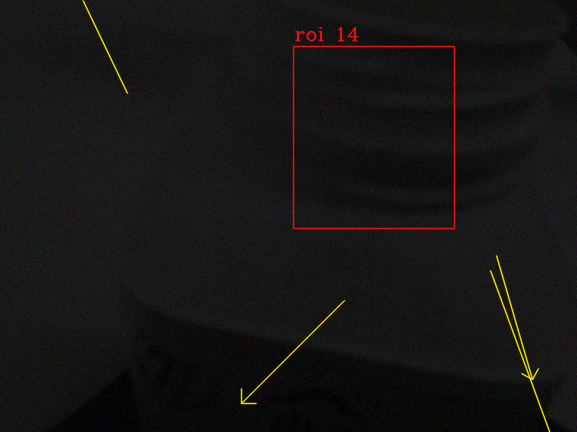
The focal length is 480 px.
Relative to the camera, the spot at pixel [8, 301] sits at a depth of 15.8 cm.
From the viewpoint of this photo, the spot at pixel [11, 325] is 15.2 cm away.
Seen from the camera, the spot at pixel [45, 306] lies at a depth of 15.9 cm.
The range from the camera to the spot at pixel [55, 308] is 15.9 cm.
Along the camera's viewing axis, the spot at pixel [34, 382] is 14.1 cm out.
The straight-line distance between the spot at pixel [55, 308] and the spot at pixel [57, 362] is 2.0 cm.
